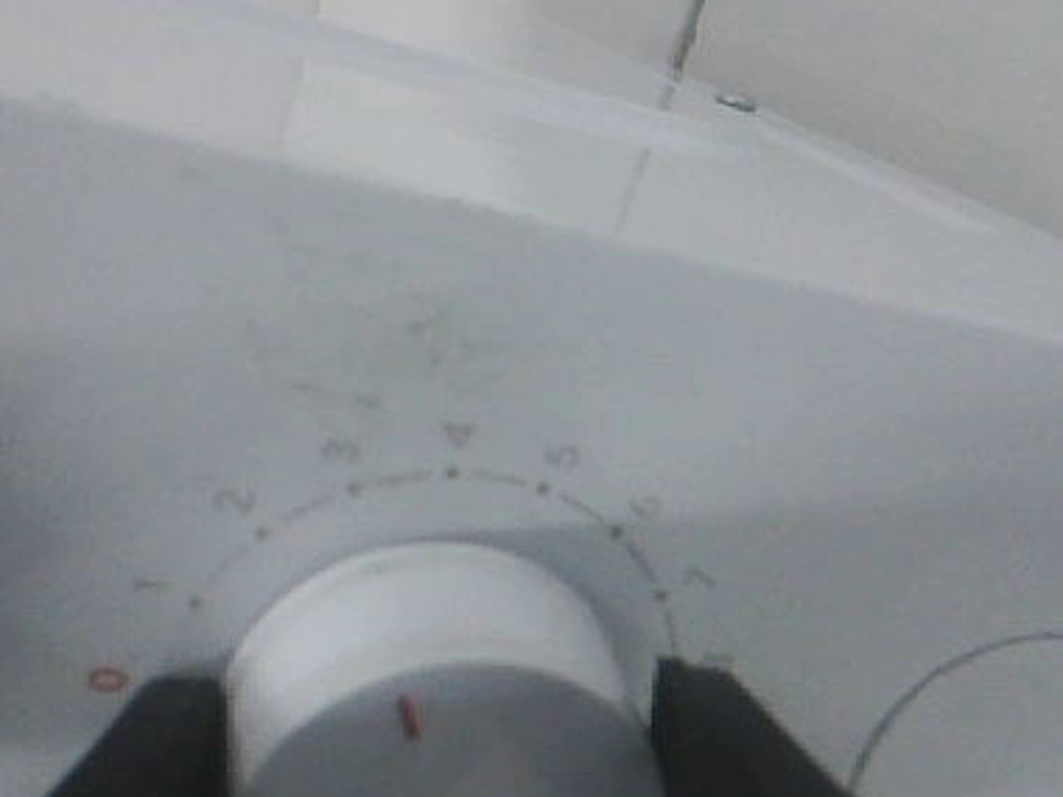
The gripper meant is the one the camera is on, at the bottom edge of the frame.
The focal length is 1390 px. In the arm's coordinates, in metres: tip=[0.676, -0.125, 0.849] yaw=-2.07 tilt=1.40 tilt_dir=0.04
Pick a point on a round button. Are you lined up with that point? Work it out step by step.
Round button: at (1014, 778)
Going straight down, the gripper lands at: (428, 790)
Gap right in the picture: about 0.001 m
Gap up in the picture: about 0.009 m
Picture right, in the arm's axes = (cos(yaw), sin(yaw)) = (cos(-2.07), sin(-2.07)) = (-0.479, -0.878)
Picture up, in the arm's axes = (-sin(yaw), cos(yaw)) = (0.878, -0.479)
Move = gap right * picture right + gap up * picture up = 0.001 * (-0.479, -0.878) + 0.009 * (0.878, -0.479) = (0.007, -0.005) m
Goal = tip + move = (0.676, -0.125) + (0.007, -0.005) = (0.683, -0.130) m
Distance to move = sqrt(0.007^2 + (-0.005)^2) = 0.009 m
Lined up (within 0.02 m)? 0.009 < 0.02, so yes
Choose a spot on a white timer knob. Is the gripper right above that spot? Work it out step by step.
White timer knob: at (432, 790)
Going straight down, the gripper lands at: (428, 790)
Gap right in the picture: about 0.013 m
Gap up in the picture: about -0.005 m
Picture right, in the arm's axes = (cos(yaw), sin(yaw)) = (cos(-2.07), sin(-2.07)) = (-0.479, -0.878)
Picture up, in the arm's axes = (-sin(yaw), cos(yaw)) = (0.878, -0.479)
Move = gap right * picture right + gap up * picture up = 0.013 * (-0.479, -0.878) + (-0.005) * (0.878, -0.479) = (-0.011, -0.009) m
Goal = tip + move = (0.676, -0.125) + (-0.011, -0.009) = (0.665, -0.134) m
Distance to move = sqrt((-0.011)^2 + (-0.009)^2) = 0.014 m
Lined up (within 0.02 m)? 0.014 < 0.02, so yes
